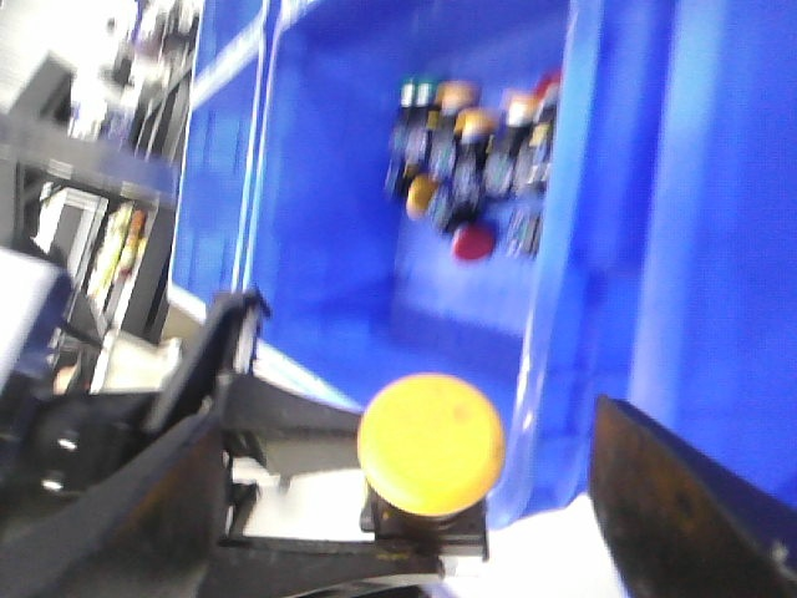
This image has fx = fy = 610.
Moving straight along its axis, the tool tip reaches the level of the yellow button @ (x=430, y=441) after 2 cm.
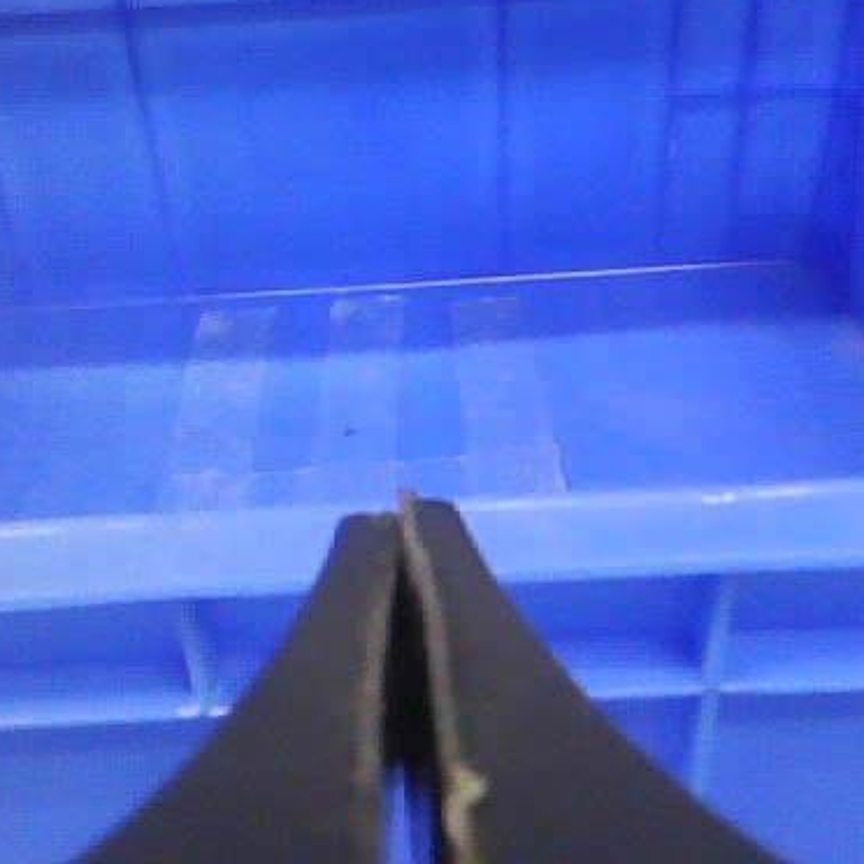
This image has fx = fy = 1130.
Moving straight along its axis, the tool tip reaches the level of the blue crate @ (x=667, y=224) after 33 cm.
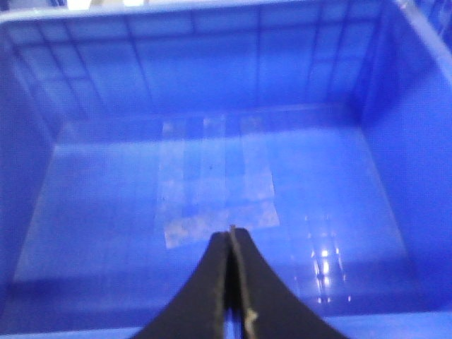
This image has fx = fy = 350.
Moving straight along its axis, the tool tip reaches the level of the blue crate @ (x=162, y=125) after 34 cm.
